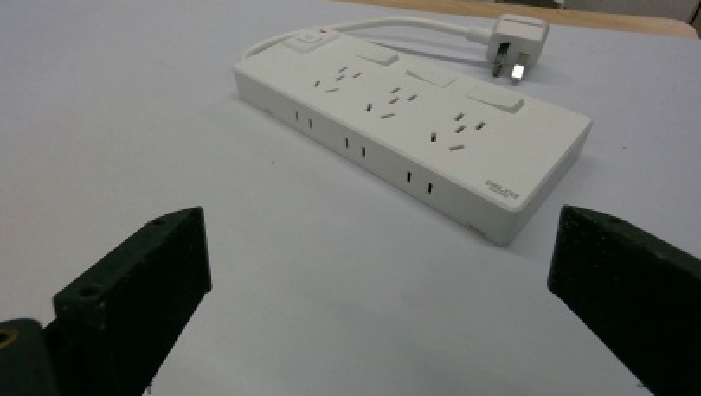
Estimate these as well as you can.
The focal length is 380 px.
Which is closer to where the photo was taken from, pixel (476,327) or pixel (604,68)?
It's pixel (476,327).
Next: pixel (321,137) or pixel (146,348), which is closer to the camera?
Pixel (146,348) is closer to the camera.
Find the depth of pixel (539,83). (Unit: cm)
26.7 centimeters from the camera.
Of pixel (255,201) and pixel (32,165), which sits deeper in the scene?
Pixel (32,165) is farther.
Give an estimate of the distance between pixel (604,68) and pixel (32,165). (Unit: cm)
My estimate is 40.0 centimeters.
